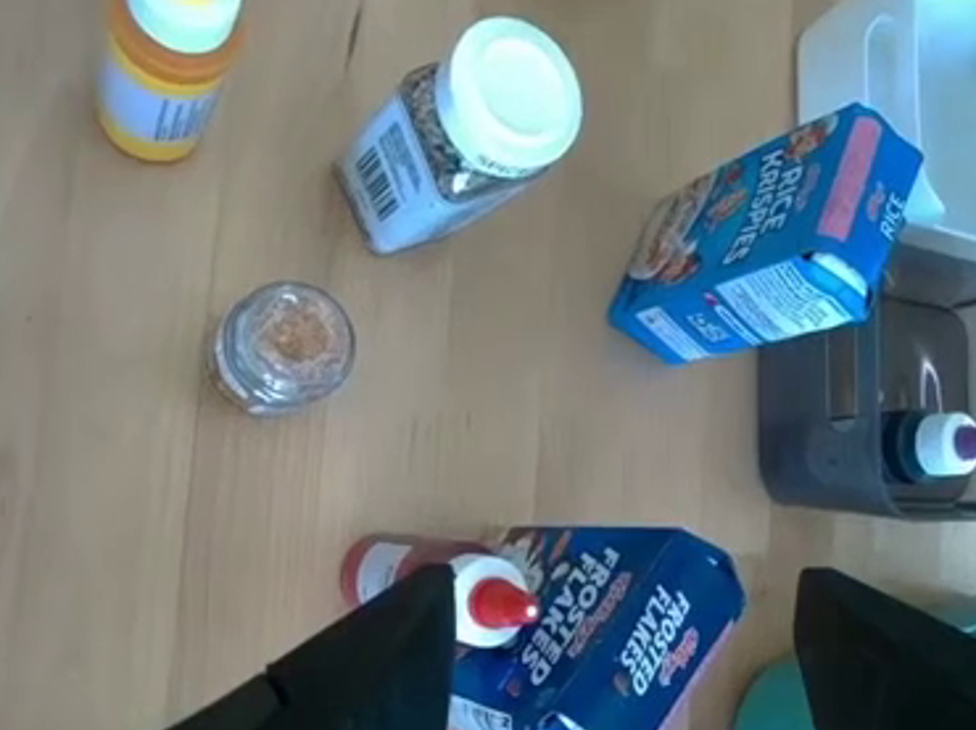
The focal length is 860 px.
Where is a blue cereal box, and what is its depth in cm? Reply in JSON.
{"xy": [766, 241], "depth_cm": 32.0}
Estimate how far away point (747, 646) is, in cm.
43.5
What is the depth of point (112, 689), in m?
0.289
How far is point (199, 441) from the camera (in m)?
0.306
